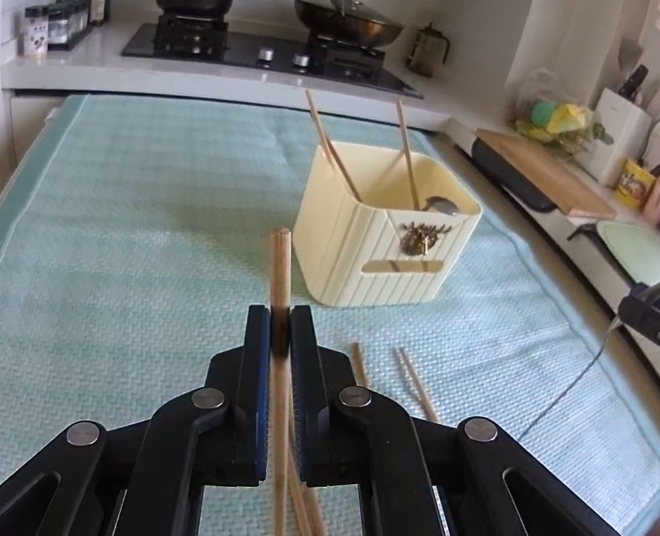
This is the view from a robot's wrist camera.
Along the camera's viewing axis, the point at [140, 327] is 13 inches out.
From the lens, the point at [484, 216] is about 27 inches away.
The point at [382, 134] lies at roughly 33 inches from the camera.
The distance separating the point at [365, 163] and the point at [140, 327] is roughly 12 inches.
